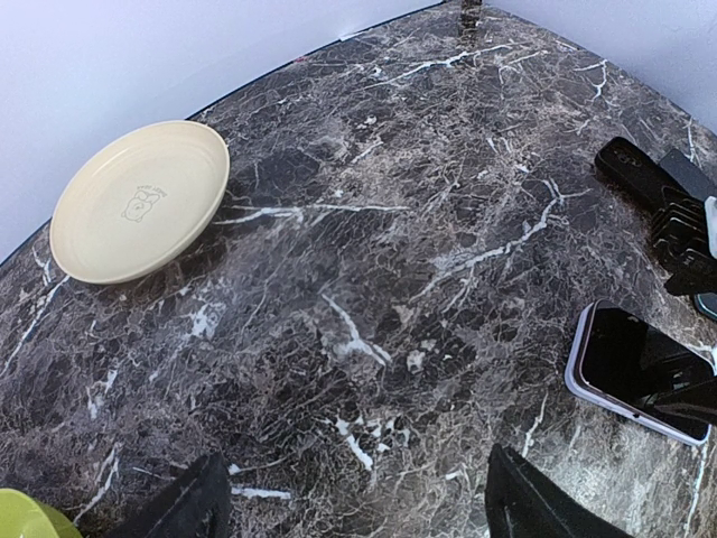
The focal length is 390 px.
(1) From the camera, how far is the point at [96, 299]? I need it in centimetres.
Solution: The point at [96, 299] sits about 29.2 centimetres away.
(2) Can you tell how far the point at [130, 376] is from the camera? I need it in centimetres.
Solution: 25.6 centimetres, roughly.
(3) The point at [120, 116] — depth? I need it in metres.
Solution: Approximately 0.372 metres.
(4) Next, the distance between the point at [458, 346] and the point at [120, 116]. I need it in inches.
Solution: 17.0 inches or so.
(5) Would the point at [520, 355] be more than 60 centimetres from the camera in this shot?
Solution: no
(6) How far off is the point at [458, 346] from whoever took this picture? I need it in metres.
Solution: I'd say 0.259 metres.
